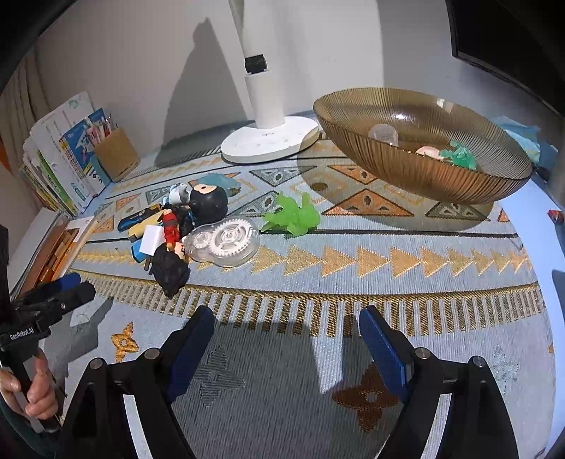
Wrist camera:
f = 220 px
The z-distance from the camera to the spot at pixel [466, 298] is 11.7 cm.
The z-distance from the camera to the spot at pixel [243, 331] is 14.0 cm.
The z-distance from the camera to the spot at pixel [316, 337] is 12.9 cm.
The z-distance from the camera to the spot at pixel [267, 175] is 25.6 cm.
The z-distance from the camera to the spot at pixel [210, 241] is 18.3 cm.
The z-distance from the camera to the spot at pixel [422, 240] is 15.6 cm.
